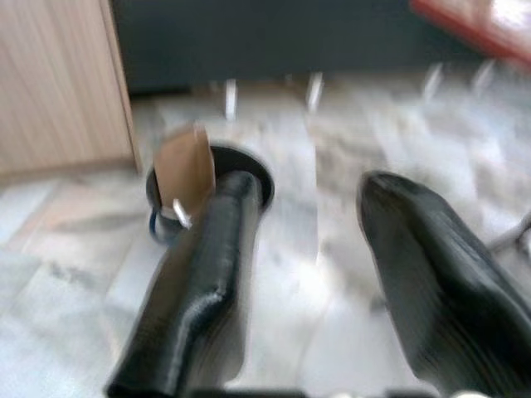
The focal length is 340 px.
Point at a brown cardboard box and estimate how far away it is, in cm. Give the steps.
Pixel: (183, 163)
Edge pixels: (157, 179), (213, 167)
Size in pixels = sqrt((213 - 157)^2 + (179 - 167)^2) = 57 px
Physical size ≈ 14.6 cm
Depth = focal length * physical size / size in pixels = 340 * 14.6 / 57 = 87.1 cm
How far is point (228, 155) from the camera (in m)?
0.907
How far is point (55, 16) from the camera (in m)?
0.735
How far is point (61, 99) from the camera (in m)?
0.867
